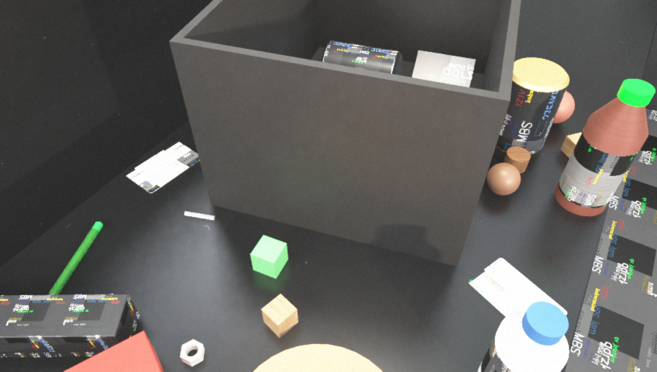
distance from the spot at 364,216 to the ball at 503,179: 18.4 centimeters
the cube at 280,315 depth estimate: 47.1 centimeters
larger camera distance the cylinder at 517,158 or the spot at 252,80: the cylinder at 517,158
